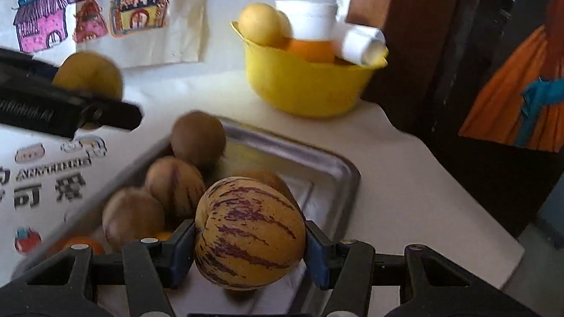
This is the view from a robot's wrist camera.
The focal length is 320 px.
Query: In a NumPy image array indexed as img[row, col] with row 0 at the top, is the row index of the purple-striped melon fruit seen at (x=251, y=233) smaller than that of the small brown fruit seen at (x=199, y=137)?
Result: No.
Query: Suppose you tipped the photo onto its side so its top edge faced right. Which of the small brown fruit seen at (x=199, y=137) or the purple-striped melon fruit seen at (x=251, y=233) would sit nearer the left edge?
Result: The purple-striped melon fruit.
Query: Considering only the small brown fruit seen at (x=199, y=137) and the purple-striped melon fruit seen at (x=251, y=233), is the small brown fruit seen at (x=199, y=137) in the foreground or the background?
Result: The background.
